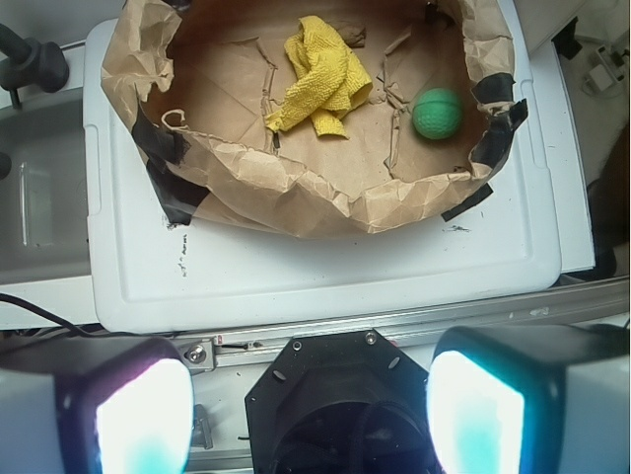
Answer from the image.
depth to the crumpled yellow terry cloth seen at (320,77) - 9.4 inches
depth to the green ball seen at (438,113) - 9.9 inches
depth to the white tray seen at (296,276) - 10.8 inches
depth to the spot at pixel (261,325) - 10.8 inches
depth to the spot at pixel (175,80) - 11.2 inches
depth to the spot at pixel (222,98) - 11.2 inches
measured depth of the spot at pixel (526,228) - 10.8 inches
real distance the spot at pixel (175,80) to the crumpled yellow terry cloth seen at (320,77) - 5.4 inches
